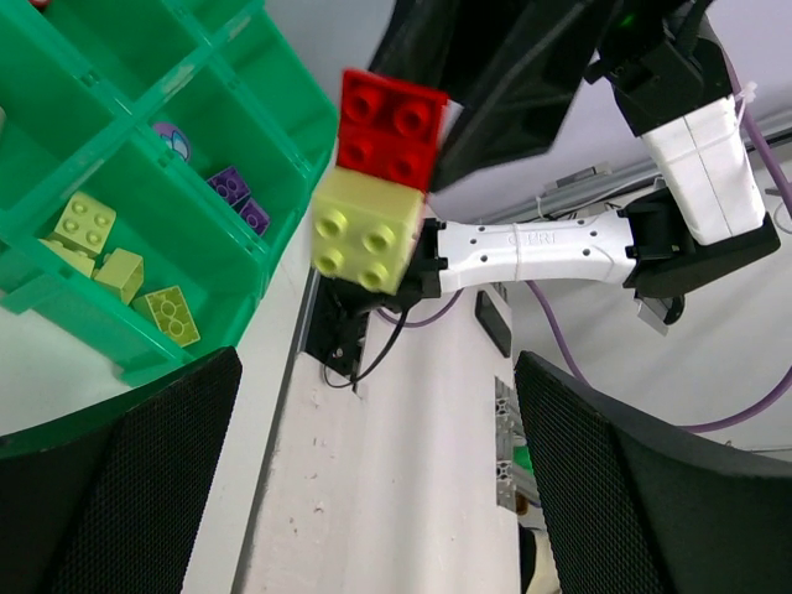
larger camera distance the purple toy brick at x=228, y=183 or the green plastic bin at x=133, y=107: purple toy brick
